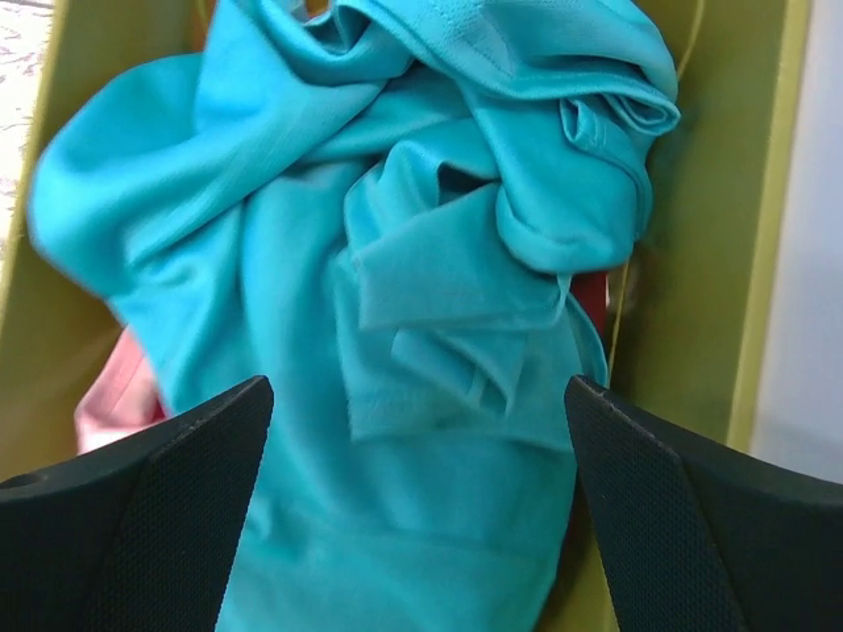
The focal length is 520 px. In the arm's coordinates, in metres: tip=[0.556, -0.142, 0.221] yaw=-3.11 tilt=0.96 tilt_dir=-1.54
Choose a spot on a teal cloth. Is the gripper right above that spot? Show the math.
Teal cloth: pixel (349, 204)
Where the gripper would land: (419, 383)
Offset right in the image ~ -0.025 m
Offset up in the image ~ 0.066 m
Image right, in the arm's axes = (cos(yaw), sin(yaw)) = (cos(-3.11), sin(-3.11)) = (-1.000, -0.032)
Image up, in the arm's axes = (-sin(yaw), cos(yaw)) = (0.032, -1.000)
Move = offset right * image right + offset up * image up = -0.025 * (-1.000, -0.032) + 0.066 * (0.032, -1.000) = (0.027, -0.065) m
New position = tip + move = (0.556, -0.142) + (0.027, -0.065) = (0.583, -0.207) m
Distance to move = sqrt(0.027**2 + (-0.065)**2) = 0.070 m
Lined up (within 0.02 m)? 0.070 >= 0.02, so no
